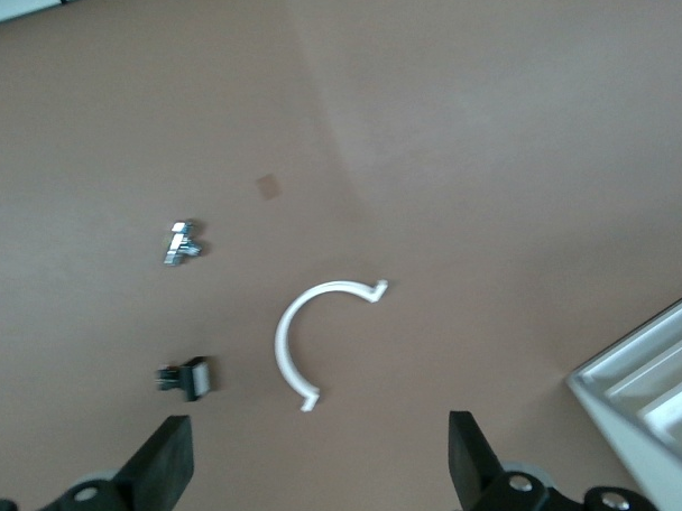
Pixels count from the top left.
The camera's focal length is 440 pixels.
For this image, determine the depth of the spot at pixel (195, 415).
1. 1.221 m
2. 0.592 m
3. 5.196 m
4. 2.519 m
2. 0.592 m
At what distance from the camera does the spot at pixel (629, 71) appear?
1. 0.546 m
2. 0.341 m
1. 0.546 m
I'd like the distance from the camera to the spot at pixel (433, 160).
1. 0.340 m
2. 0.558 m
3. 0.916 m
2. 0.558 m
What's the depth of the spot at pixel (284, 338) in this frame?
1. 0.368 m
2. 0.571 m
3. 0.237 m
2. 0.571 m
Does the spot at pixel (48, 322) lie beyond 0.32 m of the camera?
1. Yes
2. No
1. Yes
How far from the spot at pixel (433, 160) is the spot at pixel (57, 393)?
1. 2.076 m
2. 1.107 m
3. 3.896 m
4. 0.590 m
4. 0.590 m
